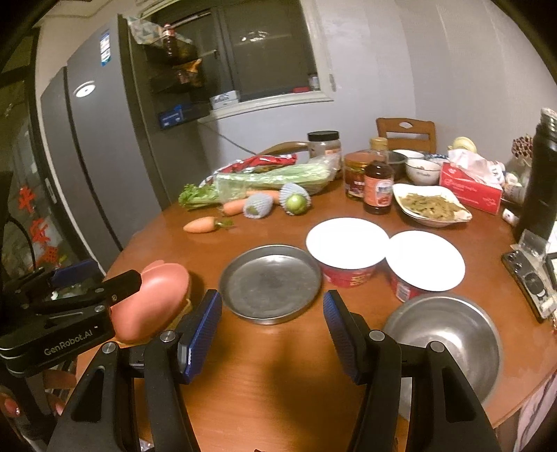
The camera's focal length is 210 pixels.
distance camera to the spot at pixel (237, 63): 110.2 centimetres
the spot at pixel (163, 178)/the spot at pixel (319, 372) closer to camera: the spot at pixel (319, 372)
farther target (the spot at pixel (154, 268), the spot at pixel (136, 109)): the spot at pixel (136, 109)
depth to the spot at pixel (186, 284): 26.9 centimetres
sensor-to-spot at pixel (103, 264) distance: 125.1 centimetres
the spot at pixel (103, 264) / the spot at pixel (186, 284) distance: 156.2 centimetres
